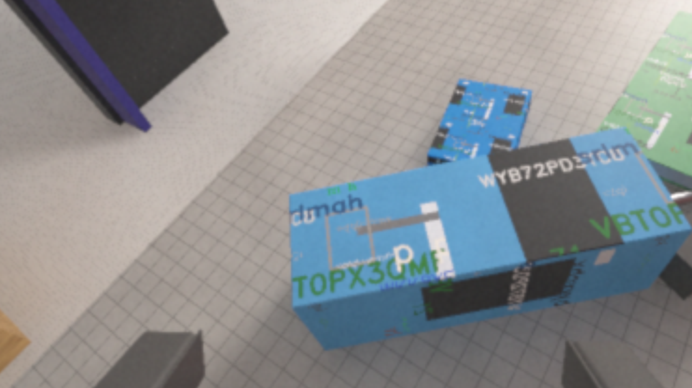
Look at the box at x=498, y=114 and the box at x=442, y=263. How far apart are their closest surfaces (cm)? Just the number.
2.0
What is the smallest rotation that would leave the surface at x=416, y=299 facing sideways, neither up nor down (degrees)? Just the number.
0
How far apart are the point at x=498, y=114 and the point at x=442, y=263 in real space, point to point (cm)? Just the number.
17.9
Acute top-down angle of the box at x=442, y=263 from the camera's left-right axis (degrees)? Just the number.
6
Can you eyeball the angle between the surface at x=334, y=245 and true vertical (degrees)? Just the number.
90
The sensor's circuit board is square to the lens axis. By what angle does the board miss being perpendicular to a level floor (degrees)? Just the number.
54
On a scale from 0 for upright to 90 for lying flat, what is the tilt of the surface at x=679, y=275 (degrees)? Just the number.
0
